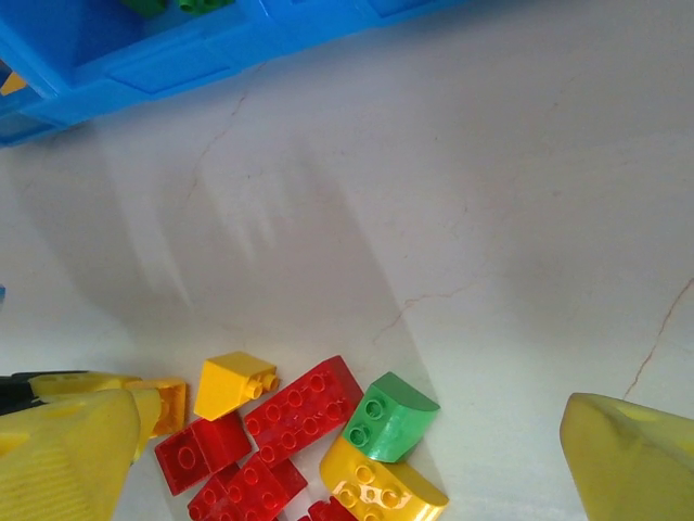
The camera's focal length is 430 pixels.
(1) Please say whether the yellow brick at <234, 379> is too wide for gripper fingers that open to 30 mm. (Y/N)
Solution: Y.
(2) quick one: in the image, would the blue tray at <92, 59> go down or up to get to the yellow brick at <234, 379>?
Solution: Down.
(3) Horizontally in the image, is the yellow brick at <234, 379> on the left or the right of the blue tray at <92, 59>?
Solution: Right.
